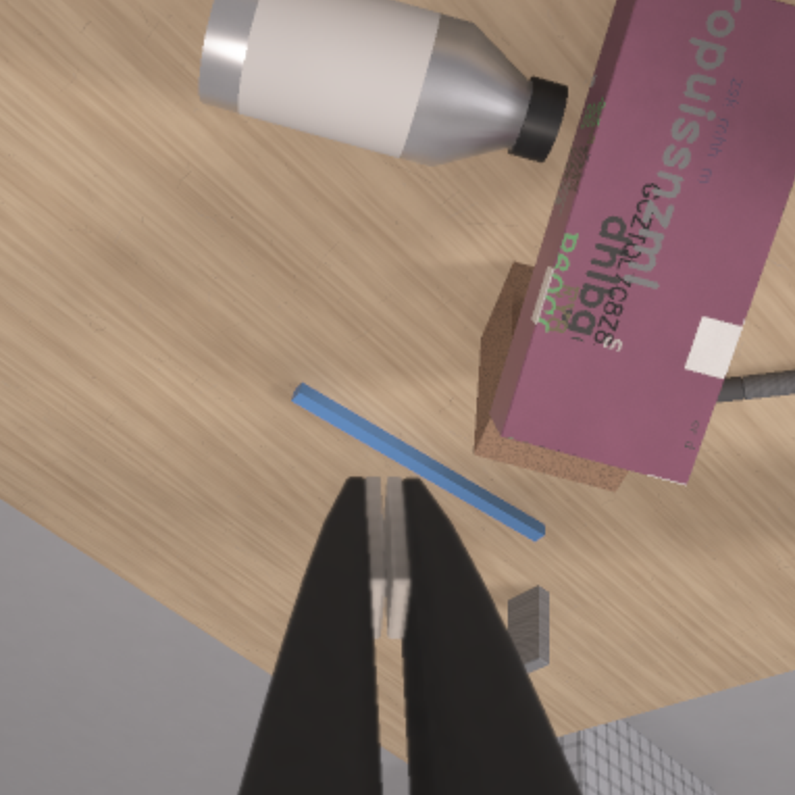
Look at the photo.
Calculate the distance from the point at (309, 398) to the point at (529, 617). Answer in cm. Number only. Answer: 20.6
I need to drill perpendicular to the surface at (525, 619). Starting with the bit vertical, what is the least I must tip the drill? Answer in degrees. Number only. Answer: 90
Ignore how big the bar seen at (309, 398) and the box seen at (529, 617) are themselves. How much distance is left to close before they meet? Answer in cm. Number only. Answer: 5.2
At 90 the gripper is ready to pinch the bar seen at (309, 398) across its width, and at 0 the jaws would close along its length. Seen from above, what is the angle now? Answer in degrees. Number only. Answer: 32
